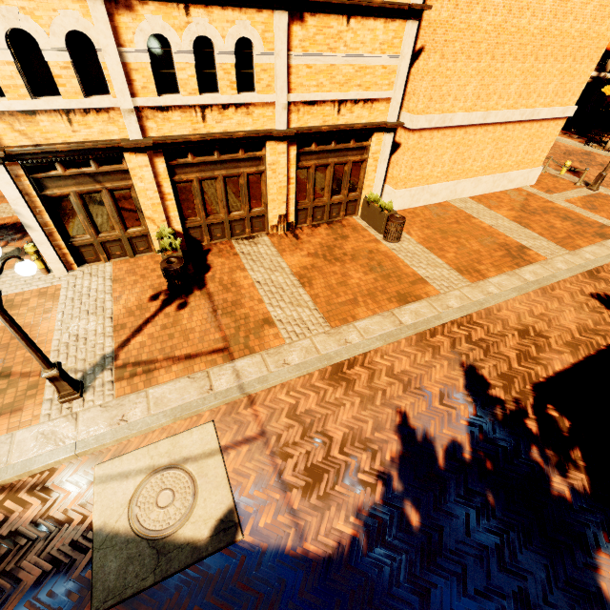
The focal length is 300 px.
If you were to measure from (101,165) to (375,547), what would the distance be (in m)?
10.3

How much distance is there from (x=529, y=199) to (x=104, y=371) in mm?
18303

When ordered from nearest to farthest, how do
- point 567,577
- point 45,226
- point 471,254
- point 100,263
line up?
point 567,577, point 45,226, point 100,263, point 471,254

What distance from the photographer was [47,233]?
8203 millimetres

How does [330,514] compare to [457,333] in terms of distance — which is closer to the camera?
[330,514]

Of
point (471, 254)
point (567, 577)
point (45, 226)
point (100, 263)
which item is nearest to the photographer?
point (567, 577)

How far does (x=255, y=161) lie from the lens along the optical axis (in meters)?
9.54

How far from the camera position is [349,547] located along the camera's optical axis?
15.4ft

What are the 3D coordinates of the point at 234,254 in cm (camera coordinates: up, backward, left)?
(166, -1010, 232)

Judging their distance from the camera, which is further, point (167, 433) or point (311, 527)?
point (167, 433)

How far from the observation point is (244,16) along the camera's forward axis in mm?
7121

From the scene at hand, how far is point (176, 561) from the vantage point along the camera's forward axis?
4473 mm

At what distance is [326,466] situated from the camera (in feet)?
18.2

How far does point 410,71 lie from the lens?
10406mm

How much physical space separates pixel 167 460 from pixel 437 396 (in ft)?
18.2

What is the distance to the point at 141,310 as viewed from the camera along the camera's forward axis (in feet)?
26.4

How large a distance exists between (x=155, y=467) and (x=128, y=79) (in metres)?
8.29

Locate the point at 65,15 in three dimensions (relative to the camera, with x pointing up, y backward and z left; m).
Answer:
(5.67, -5.98, 4.70)

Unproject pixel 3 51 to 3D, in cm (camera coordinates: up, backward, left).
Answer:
(493, -595, 588)

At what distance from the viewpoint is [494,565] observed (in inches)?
182

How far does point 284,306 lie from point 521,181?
15.1m

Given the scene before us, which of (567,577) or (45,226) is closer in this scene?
(567,577)

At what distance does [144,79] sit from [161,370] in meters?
6.70
